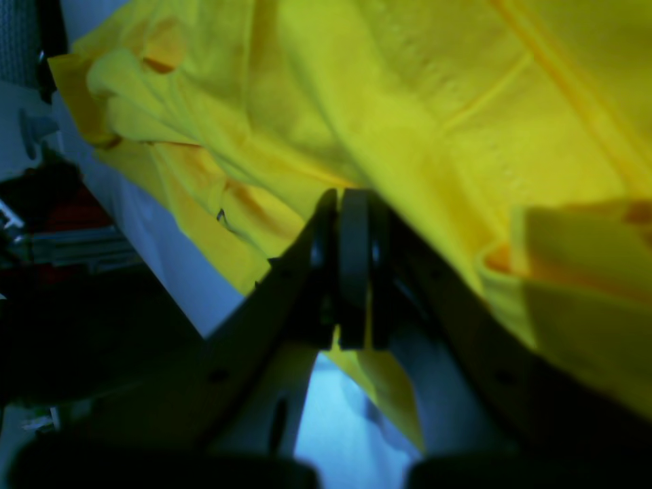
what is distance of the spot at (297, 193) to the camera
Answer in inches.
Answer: 5.6 in
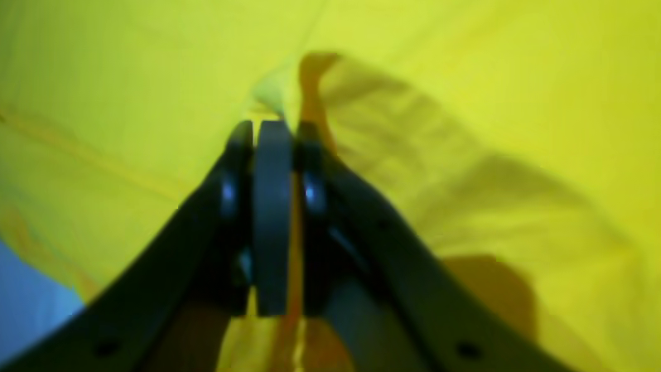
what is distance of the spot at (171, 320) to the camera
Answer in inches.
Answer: 2.5 in
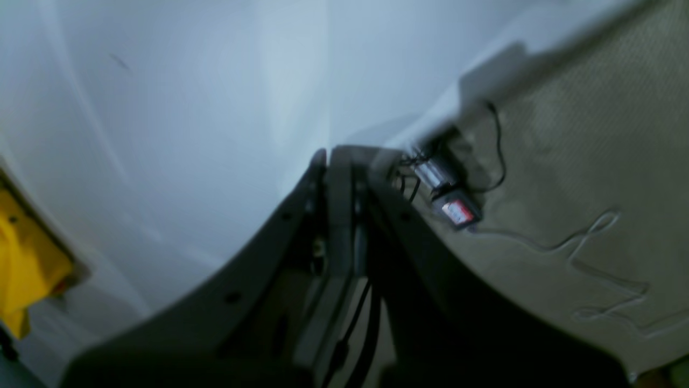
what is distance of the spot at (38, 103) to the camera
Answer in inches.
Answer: 6.1 in
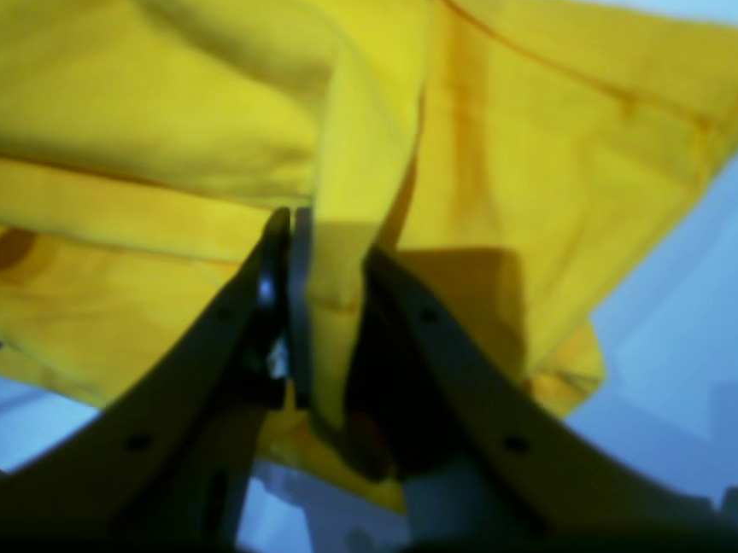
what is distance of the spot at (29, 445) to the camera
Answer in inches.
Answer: 7.4 in
